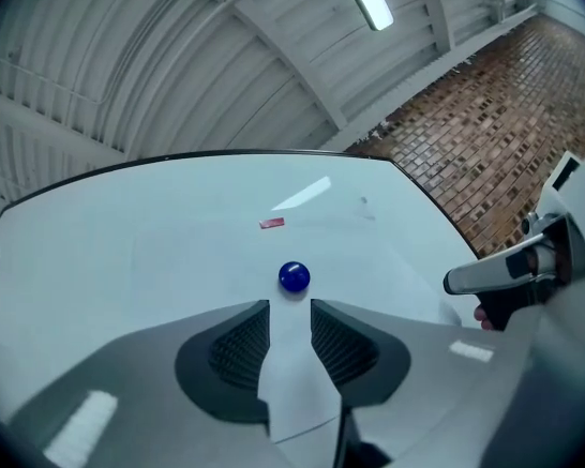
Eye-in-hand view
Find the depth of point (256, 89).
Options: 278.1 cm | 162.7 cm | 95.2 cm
95.2 cm

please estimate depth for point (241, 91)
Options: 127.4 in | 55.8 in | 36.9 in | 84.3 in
36.9 in

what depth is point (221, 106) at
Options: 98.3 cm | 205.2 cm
98.3 cm

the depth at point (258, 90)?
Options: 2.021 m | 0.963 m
0.963 m

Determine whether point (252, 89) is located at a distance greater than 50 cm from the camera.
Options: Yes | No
Yes

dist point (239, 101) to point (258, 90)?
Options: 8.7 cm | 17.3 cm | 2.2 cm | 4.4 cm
17.3 cm

